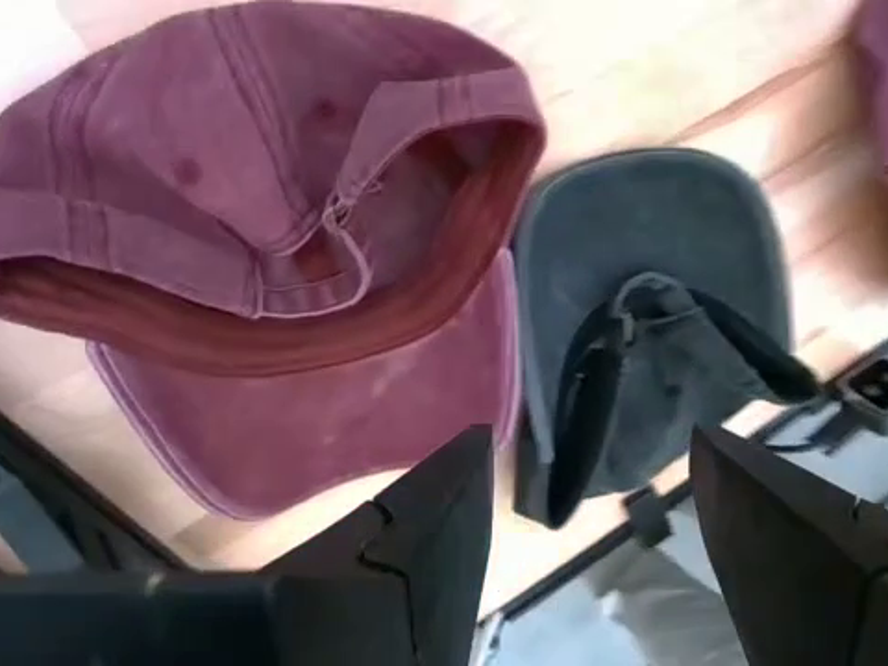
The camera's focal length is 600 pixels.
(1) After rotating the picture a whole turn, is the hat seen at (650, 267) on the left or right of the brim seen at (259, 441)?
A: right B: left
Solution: A
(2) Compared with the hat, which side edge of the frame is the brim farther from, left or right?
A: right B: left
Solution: A
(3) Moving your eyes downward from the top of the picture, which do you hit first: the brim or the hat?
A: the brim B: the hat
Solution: B
